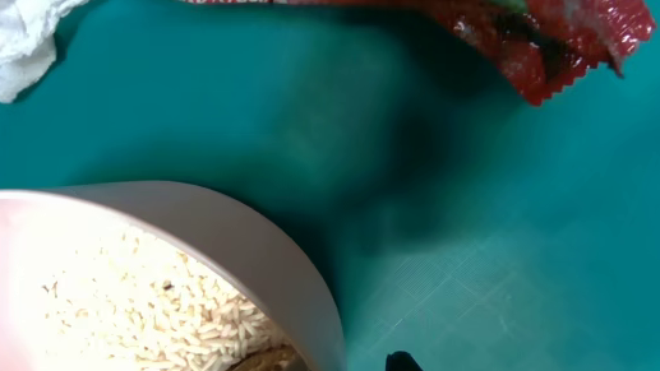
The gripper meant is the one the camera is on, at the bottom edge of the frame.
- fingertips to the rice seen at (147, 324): 2.6 in
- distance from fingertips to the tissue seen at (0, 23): 4.7 in
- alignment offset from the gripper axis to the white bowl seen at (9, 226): left: 3.6 in, then up: 0.9 in
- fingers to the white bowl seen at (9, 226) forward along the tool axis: 1.1 in
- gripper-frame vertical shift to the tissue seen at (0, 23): up: 2.8 in
